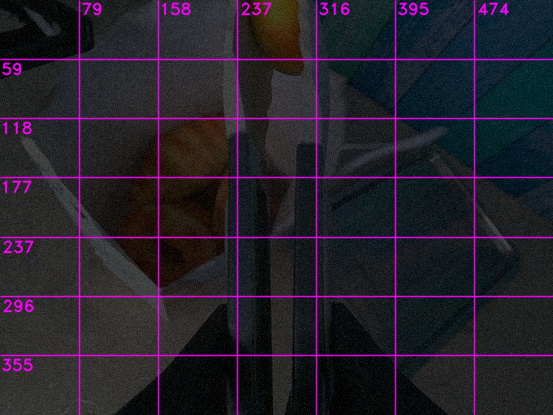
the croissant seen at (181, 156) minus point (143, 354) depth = -3 in
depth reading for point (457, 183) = 23 in
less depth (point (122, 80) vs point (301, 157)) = Point (301, 157)
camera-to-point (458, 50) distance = 20 in
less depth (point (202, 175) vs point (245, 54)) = Point (245, 54)
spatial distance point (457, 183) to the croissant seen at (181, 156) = 19 in
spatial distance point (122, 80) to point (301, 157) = 9 in
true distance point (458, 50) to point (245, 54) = 20 in
